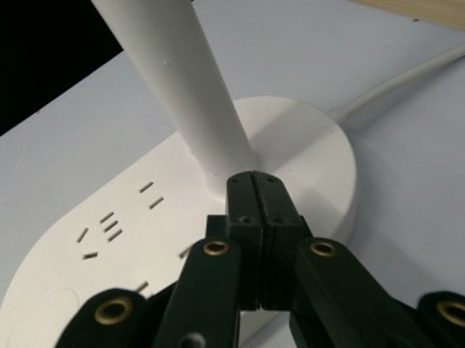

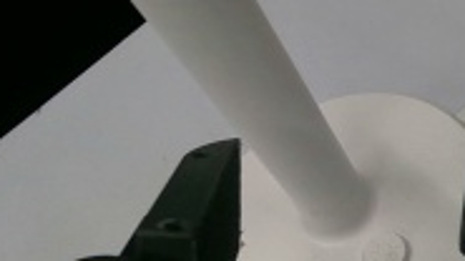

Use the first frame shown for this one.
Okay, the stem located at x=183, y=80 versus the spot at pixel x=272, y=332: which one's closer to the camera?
It's the stem located at x=183, y=80.
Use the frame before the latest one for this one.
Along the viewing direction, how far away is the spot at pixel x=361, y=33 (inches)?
The depth is 8.6 inches.
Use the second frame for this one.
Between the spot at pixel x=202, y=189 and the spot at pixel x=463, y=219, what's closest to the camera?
It's the spot at pixel x=202, y=189.
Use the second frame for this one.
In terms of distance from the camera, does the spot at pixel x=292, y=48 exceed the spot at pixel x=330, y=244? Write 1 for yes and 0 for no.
1
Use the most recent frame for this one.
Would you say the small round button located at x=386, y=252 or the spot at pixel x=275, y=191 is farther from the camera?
I'd go with the spot at pixel x=275, y=191.
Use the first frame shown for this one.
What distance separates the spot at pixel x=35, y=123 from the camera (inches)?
Approximately 11.4 inches.
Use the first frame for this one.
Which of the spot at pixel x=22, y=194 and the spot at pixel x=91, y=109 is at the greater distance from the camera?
The spot at pixel x=91, y=109 is deeper.
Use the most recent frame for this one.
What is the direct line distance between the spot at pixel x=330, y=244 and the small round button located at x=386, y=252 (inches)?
Somewhere around 0.8 inches.
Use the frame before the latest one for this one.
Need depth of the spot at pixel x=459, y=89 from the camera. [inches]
It's about 6.6 inches away.
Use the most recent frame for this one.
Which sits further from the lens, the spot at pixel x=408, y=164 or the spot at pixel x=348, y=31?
It's the spot at pixel x=348, y=31.
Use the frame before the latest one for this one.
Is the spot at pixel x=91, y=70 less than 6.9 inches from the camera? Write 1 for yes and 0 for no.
0
